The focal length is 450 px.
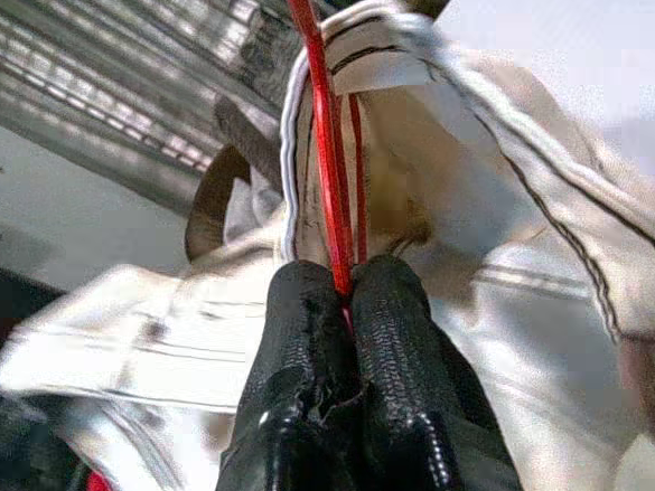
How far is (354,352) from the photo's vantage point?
0.226 ft

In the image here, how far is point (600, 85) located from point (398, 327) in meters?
0.276

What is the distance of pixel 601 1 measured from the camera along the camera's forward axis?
0.990 ft

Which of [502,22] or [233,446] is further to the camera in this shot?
[502,22]

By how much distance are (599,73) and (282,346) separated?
0.972 ft

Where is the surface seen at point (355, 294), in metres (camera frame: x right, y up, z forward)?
(0.005, -0.009, 0.079)

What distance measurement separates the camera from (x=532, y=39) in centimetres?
35.0

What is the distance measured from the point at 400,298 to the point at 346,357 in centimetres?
1.3

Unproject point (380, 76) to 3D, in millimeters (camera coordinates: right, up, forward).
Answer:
(13, 42, 113)

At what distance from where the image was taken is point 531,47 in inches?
13.62

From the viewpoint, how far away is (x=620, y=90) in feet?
0.842

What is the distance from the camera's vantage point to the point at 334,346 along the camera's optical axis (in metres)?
0.067

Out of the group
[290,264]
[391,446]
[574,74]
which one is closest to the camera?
[391,446]

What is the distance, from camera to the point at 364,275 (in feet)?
0.269

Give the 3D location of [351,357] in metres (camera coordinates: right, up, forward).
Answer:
(0.003, -0.017, 0.068)

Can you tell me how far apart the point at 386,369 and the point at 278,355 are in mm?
15

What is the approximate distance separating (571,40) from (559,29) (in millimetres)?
23

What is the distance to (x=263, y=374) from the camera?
63 mm

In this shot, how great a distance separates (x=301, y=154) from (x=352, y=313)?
0.174 ft

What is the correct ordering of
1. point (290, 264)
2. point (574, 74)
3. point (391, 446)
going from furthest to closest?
point (574, 74) → point (290, 264) → point (391, 446)

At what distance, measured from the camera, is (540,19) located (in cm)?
35.2

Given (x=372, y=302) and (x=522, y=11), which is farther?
(x=522, y=11)

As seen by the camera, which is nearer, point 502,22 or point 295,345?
point 295,345
